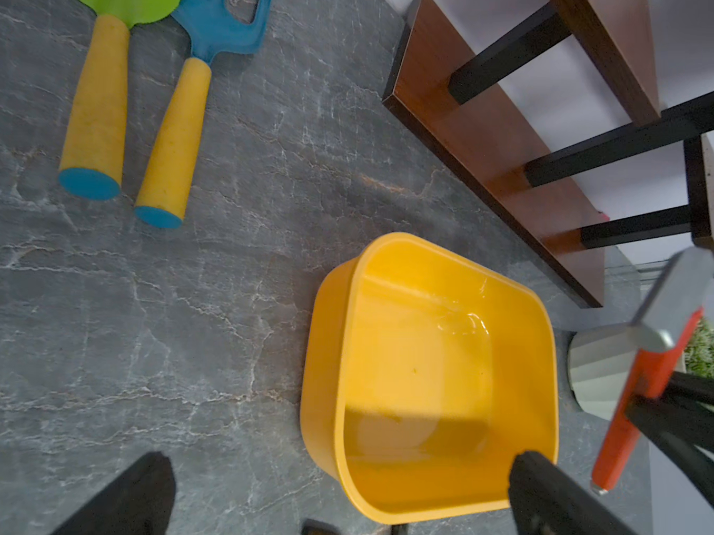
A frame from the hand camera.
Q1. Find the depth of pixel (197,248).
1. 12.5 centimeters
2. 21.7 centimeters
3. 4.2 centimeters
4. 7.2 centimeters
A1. 2

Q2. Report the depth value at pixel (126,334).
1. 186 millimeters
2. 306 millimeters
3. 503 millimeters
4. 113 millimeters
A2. 1

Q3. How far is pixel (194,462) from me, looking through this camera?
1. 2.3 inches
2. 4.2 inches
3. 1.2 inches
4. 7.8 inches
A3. 4

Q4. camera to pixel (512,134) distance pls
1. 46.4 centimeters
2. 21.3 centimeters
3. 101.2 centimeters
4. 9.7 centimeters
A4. 1

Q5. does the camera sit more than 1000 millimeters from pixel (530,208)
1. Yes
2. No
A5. 2

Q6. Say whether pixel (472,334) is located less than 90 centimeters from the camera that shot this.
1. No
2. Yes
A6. 2

